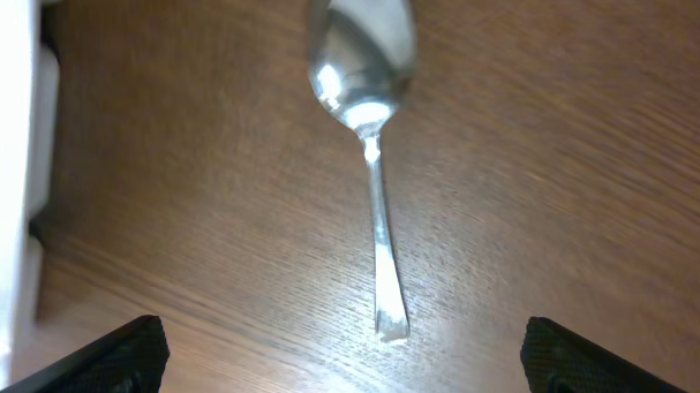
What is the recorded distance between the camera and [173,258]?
202mm

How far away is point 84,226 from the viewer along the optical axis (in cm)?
19.7

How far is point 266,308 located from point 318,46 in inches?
5.61

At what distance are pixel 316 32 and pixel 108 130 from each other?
4.34 inches

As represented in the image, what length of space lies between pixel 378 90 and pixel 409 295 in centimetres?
11.1

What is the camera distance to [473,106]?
0.526ft

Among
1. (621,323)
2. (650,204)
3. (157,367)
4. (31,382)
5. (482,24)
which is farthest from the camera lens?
(621,323)

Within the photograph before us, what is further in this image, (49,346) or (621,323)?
(49,346)

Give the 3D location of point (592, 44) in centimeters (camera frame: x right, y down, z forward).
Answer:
(9.5, -6.0, 14.8)

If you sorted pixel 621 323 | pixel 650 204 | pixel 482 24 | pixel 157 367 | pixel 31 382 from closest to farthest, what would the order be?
pixel 31 382, pixel 157 367, pixel 482 24, pixel 650 204, pixel 621 323

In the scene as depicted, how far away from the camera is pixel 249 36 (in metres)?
0.155

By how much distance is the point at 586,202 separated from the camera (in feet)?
0.573

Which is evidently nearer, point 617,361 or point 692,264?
point 617,361

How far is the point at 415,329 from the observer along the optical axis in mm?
211

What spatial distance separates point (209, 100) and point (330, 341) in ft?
0.485

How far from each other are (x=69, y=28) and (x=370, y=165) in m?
0.144

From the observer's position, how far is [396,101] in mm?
154

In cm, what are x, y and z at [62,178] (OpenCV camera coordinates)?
(-14.7, -0.9, 18.6)

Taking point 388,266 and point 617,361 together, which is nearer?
point 617,361

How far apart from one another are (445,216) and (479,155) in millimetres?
33

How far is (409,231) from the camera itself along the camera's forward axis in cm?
18.6

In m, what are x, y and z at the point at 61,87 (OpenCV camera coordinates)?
(-0.133, -0.051, 0.168)

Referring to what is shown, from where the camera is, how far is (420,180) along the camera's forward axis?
17.5 cm
